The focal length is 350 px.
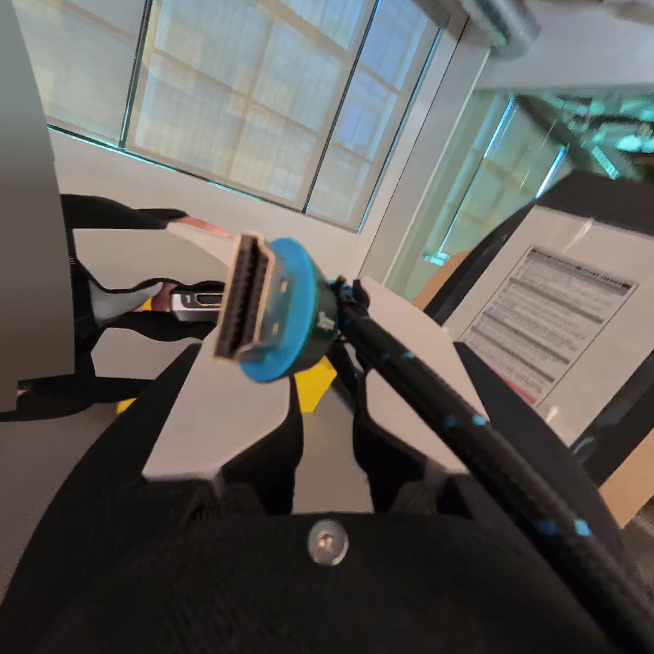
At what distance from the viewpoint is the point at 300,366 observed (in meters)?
0.07

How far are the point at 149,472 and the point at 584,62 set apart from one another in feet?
11.83

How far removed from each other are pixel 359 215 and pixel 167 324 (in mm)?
3719

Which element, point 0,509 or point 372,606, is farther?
point 0,509

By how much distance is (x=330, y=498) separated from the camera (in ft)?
1.47

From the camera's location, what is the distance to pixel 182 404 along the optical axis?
7.9 cm

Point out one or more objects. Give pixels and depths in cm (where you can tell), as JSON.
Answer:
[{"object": "switch", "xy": [199, 301], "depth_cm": 15.4}, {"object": "braided black cable", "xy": [478, 424]}, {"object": "HDMI plug", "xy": [253, 301], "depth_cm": 6.4}, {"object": "black-framed white board", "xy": [567, 312], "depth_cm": 40.4}]

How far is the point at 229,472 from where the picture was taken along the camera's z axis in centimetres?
6.7

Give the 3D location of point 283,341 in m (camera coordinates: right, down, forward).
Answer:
(-0.008, 0.002, 0.068)

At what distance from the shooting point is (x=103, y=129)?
2.27m

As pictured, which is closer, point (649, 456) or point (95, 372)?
point (95, 372)

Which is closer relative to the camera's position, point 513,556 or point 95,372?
point 513,556

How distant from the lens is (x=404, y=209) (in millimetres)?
3501

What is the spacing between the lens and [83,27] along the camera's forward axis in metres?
1.98

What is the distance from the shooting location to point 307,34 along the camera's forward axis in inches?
100.62

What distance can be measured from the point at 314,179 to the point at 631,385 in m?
3.23

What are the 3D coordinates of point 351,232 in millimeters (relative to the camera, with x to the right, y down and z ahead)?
(259, -1031, 3636)

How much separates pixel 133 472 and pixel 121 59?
3011 mm
